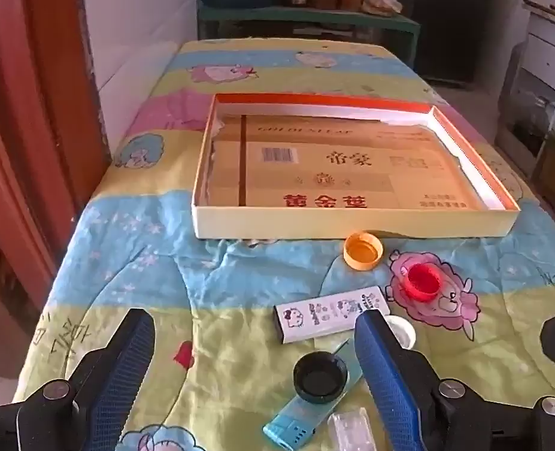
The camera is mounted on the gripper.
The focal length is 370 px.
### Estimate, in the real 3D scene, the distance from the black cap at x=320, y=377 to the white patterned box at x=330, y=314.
5.2 centimeters

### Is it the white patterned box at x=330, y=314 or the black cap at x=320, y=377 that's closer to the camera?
the black cap

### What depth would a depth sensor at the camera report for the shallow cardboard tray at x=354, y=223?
29.0 centimeters

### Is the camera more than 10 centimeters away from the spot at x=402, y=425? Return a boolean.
false

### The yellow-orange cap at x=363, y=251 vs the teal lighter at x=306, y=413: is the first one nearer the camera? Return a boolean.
false

